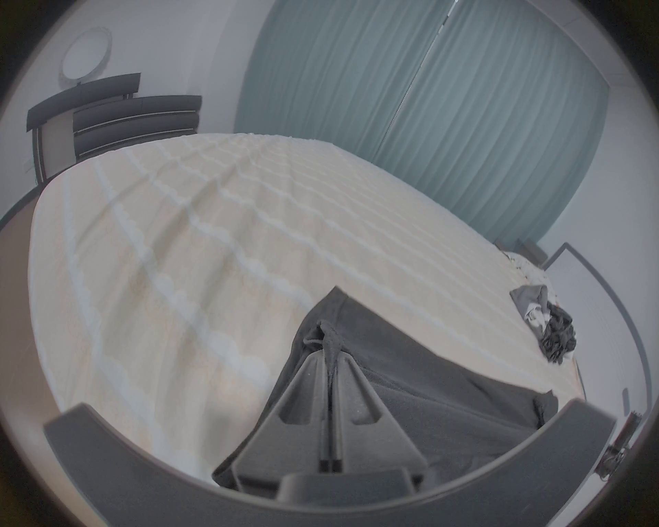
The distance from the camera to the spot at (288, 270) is 18.6 cm.
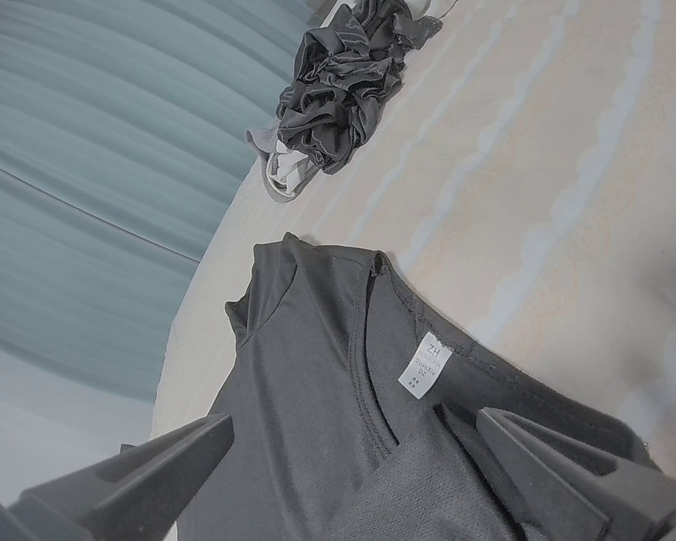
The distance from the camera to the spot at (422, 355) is 13.9 cm.
